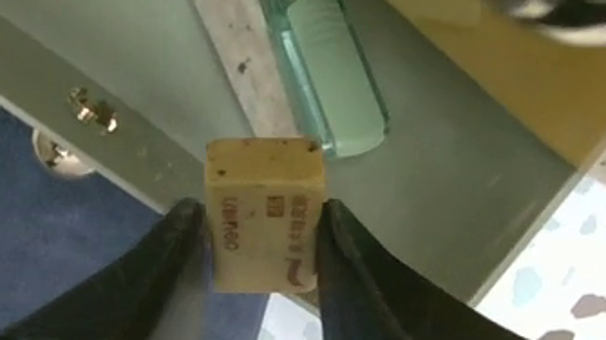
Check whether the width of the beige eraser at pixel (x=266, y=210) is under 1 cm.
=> No.
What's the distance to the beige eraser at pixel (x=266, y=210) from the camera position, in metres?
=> Approximately 0.133 m.
